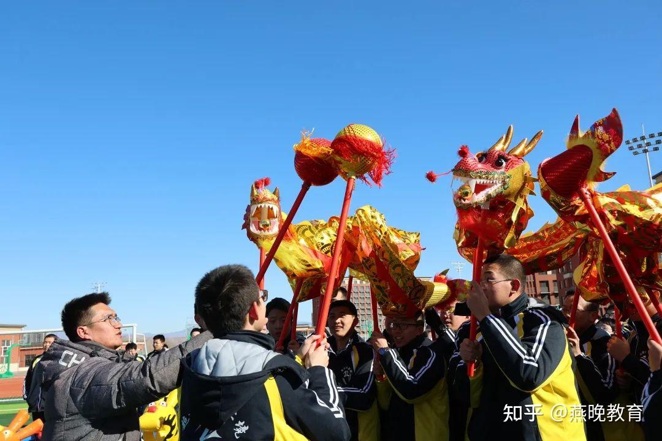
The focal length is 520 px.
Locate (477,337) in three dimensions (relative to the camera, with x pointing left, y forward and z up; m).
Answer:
(-0.89, 3.13, -0.71)

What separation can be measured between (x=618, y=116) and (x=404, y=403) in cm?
237

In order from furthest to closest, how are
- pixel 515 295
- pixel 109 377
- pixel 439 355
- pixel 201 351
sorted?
pixel 439 355
pixel 515 295
pixel 109 377
pixel 201 351

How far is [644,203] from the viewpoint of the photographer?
3611 mm

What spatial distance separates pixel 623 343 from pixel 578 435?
942mm

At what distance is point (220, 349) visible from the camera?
77.2 inches

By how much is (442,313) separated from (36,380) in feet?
12.5

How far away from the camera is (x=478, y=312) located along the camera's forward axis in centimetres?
270

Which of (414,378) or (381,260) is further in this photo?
(381,260)

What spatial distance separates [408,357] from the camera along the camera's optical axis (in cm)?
383

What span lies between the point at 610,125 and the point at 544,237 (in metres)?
1.44

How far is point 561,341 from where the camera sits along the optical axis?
8.68 ft

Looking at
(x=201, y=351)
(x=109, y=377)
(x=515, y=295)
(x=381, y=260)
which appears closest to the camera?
(x=201, y=351)

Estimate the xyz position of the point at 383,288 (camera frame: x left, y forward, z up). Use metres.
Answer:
(-0.43, 4.25, -0.56)

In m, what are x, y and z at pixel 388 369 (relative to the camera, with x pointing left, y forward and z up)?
(-0.38, 3.44, -0.99)

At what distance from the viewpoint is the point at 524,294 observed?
2.96 metres

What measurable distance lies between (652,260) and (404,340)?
1.89 m

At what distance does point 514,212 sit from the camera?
3502 mm

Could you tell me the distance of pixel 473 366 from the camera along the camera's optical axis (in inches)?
115

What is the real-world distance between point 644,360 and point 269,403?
2.90 m

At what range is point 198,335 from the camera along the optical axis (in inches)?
112

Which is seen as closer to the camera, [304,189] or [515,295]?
[515,295]

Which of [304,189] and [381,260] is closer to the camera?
[304,189]
